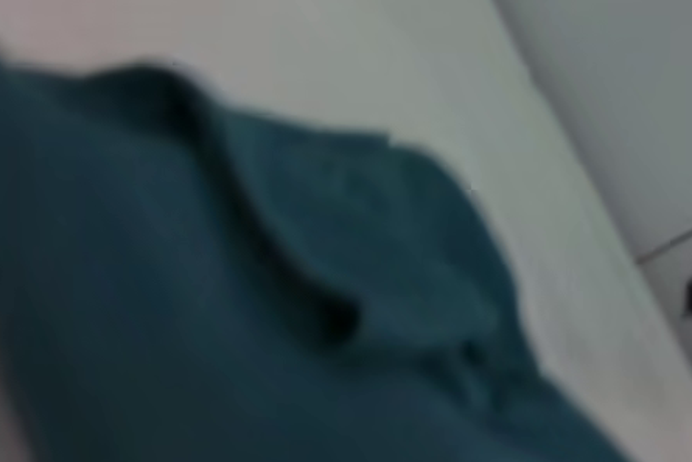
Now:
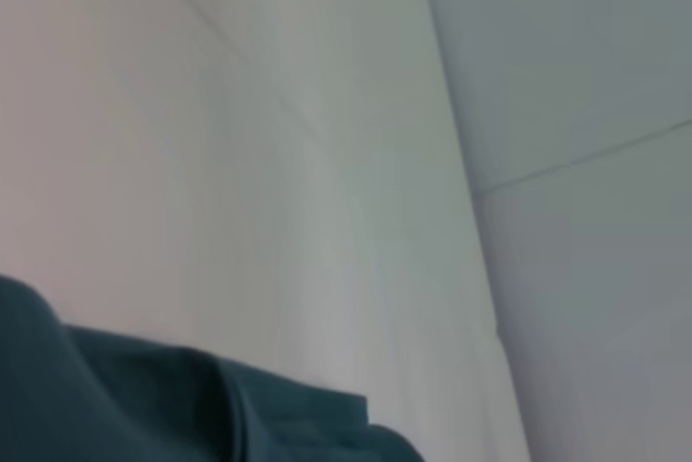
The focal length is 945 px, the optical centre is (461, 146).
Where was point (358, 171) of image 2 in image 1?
out of view
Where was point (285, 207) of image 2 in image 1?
[235, 13]
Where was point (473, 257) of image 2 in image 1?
[489, 12]
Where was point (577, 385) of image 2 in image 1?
[628, 111]
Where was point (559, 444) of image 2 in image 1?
[622, 173]
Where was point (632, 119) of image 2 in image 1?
out of view
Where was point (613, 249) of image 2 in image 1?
out of view
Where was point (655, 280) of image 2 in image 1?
out of view
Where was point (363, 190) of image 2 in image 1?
out of view
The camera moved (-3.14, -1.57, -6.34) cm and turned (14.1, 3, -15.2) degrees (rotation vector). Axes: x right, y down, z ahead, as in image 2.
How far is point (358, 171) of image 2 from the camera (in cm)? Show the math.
Same point in image 1: out of view, so can't triangulate
Estimated depth ≈ 69.2 cm
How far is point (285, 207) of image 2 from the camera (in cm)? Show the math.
Same point in image 1: (235, 13)
Lens distortion: small
With the camera's turn undone = (235, 13) rotated by (-14.1, -3, 15.2) degrees = (198, 182)
Disparity in x = 198 - 285 = -87 px
Pixels from centre = 198 - 461 = -263 px
Depth = (focal length × move right - pixels from centre × move ahead) / disparity = (945 × (-3.14) - (-263) × (-6.34)) / (-87) = (-2967.3 - 1667.42) / (-87) = -4634.72 / (-87) = 53.3 cm
